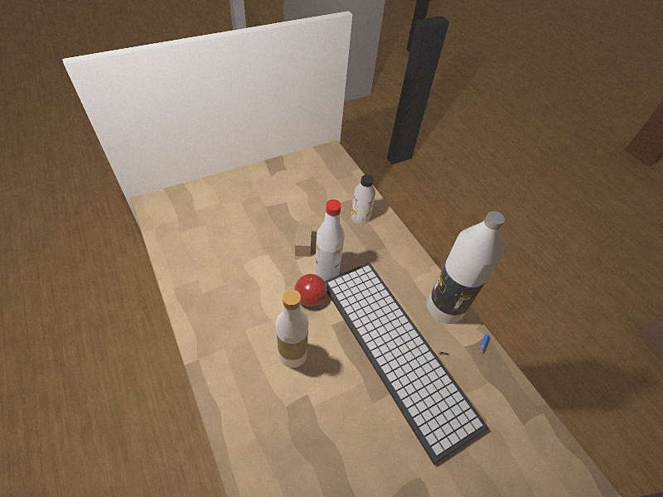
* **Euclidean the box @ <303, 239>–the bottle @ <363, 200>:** 17.8 cm.
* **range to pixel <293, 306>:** 68.9 cm.
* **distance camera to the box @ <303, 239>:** 100.9 cm.
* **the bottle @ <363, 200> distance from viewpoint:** 103.9 cm.
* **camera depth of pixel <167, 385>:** 145.2 cm.
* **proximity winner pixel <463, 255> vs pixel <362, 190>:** Pixel <463, 255>.
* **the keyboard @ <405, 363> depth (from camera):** 86.5 cm.
